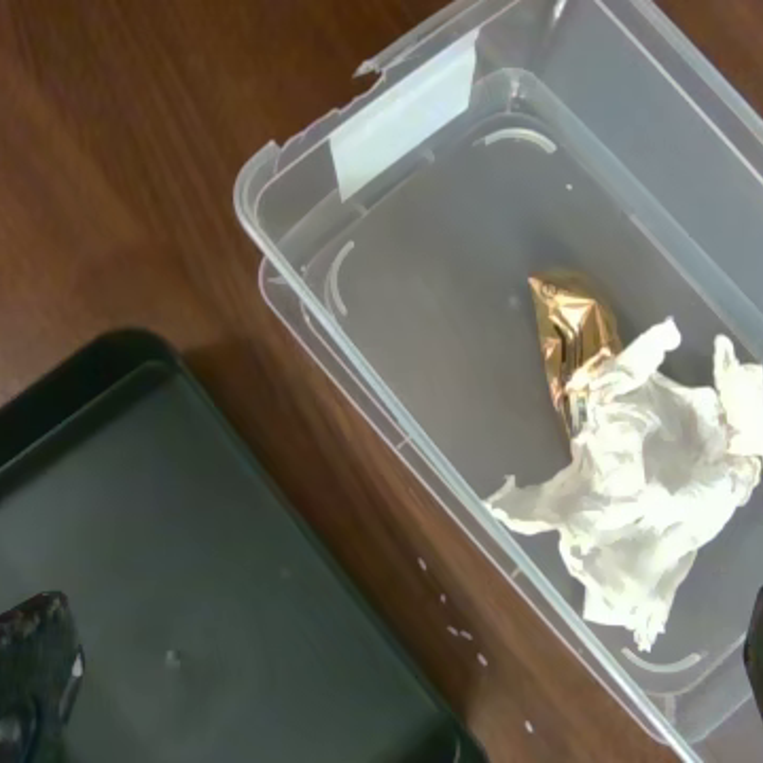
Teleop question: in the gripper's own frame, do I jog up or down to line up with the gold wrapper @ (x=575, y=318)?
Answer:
down
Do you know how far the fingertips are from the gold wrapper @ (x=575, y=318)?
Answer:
25.8 centimeters
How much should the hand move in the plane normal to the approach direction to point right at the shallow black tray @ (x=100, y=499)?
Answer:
left: 15.6 centimeters, down: 12.6 centimeters
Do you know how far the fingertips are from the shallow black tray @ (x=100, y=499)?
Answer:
28.7 centimeters
